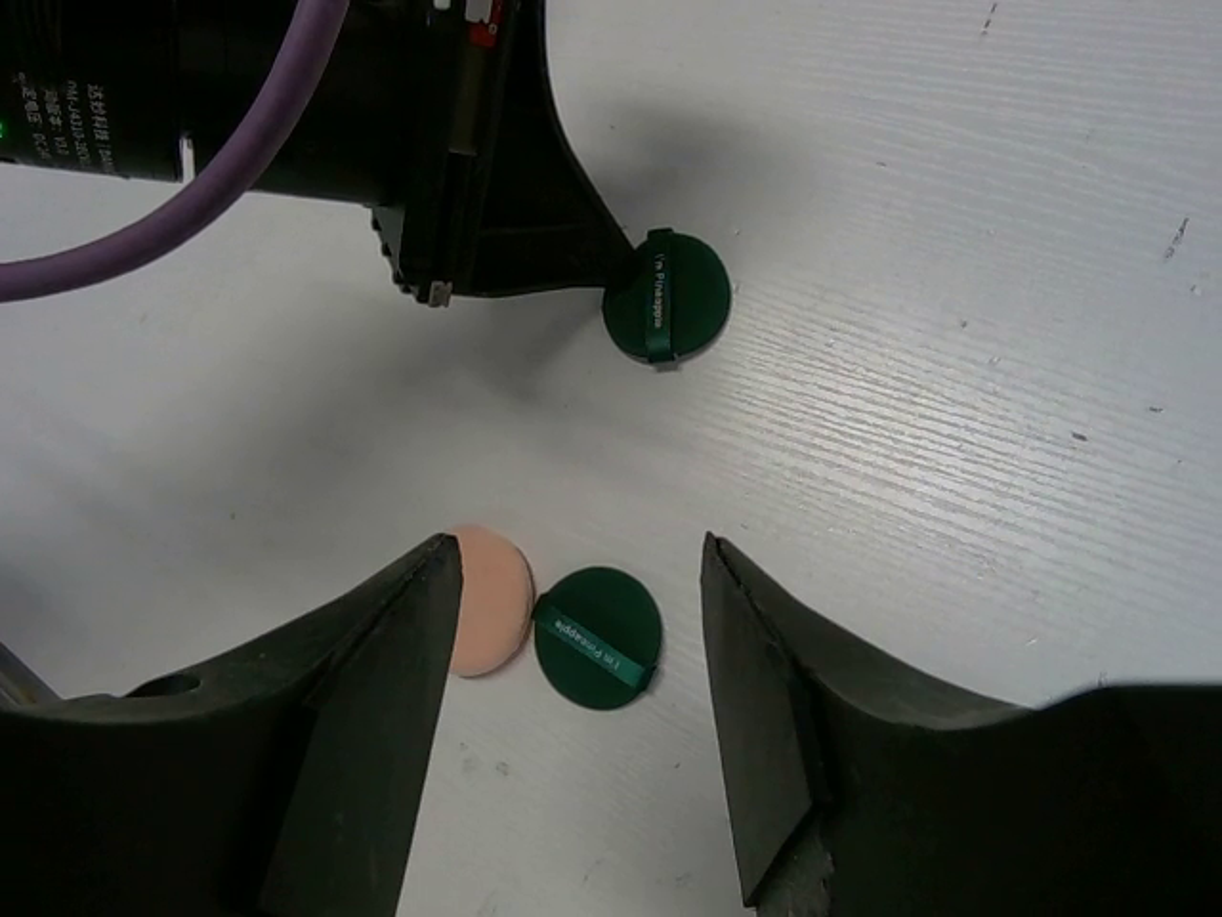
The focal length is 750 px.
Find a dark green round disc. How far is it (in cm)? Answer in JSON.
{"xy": [596, 621], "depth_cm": 28.2}
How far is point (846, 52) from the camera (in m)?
0.285
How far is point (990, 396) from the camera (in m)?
0.246
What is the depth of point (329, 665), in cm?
8.3
